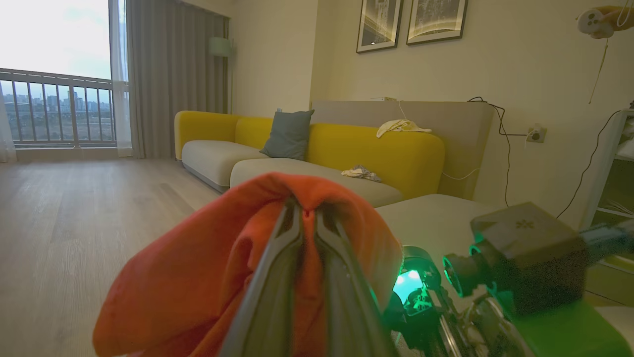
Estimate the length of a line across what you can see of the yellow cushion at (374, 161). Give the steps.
Actual size: about 98.3 cm
Endpoints: (306, 154), (442, 169)
Size in the image = sqrt((442 - 306)^2 + (169 - 154)^2) = 137 px
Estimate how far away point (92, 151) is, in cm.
270.3
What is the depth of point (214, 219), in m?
0.114
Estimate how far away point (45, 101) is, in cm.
239.9
